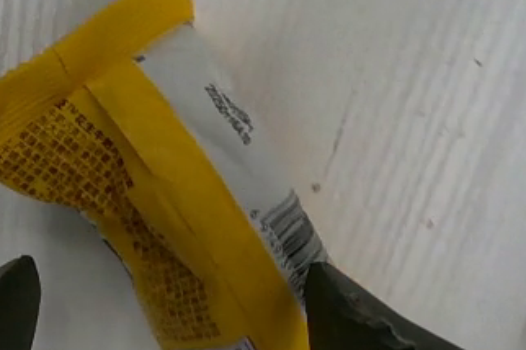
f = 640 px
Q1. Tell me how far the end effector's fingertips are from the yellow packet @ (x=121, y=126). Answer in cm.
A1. 3.7 cm

